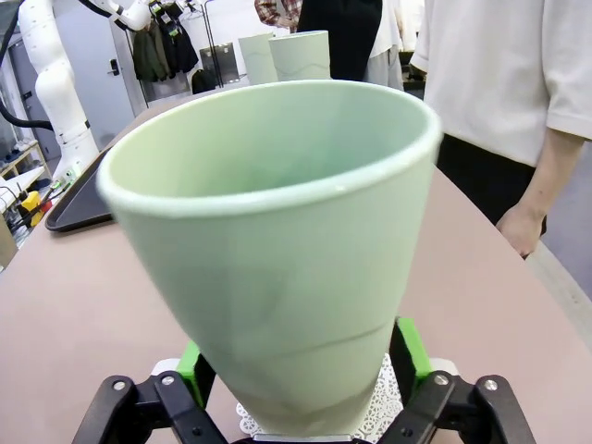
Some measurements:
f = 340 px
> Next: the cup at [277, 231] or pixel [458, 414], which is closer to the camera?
The cup at [277, 231].
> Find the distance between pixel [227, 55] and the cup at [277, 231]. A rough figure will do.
170 in.
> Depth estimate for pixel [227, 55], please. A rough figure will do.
145 in.
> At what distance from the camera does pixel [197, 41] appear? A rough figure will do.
138 in.
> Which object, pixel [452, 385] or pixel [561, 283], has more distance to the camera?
Pixel [561, 283].
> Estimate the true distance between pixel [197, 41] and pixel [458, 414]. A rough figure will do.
172 in.
